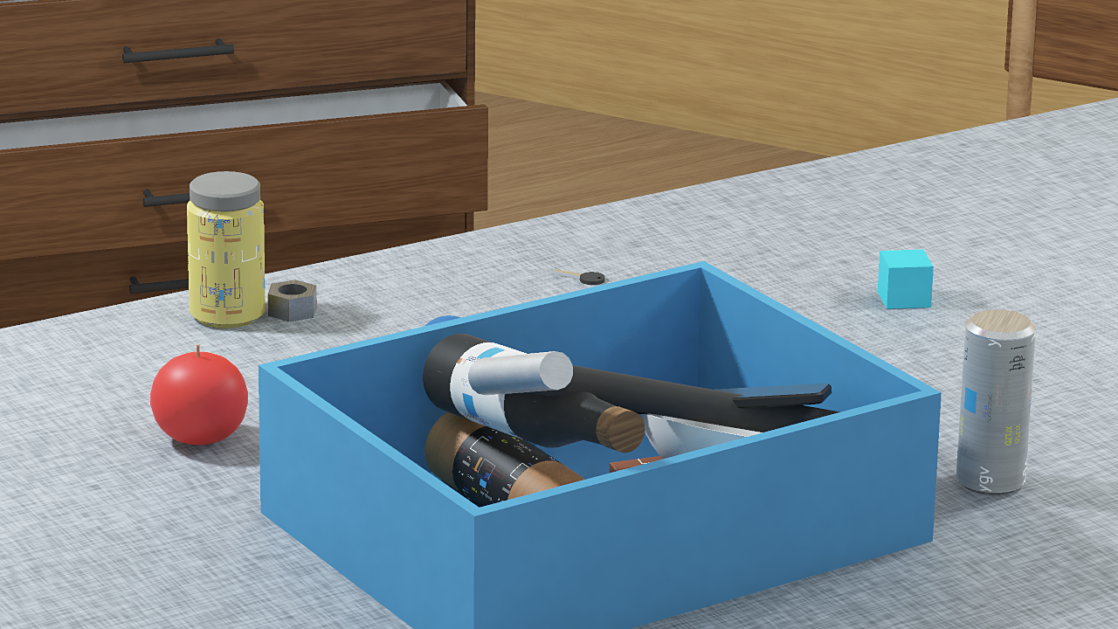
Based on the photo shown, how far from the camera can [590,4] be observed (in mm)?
6085

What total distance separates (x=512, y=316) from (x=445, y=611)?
0.34 meters

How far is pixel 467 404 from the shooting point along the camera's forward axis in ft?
9.22

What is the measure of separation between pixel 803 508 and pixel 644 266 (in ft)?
2.02

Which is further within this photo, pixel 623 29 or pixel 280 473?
pixel 623 29

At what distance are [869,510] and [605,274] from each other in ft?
1.91

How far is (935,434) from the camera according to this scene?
9.177 ft

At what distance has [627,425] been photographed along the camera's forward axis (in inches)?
105.67

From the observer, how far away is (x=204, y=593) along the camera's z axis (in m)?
2.74

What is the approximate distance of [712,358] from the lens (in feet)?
9.90

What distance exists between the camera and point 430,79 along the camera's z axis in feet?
14.92

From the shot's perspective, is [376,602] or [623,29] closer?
[376,602]

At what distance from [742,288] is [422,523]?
42.9 cm

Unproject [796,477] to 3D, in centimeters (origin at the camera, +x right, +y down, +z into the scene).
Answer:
(16.9, 11.6, 273.5)

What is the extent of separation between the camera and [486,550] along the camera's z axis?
2.60 metres

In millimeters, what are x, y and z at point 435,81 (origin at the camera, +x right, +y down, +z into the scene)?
(-149, -281, 4626)

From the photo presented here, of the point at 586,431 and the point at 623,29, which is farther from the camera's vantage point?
the point at 623,29
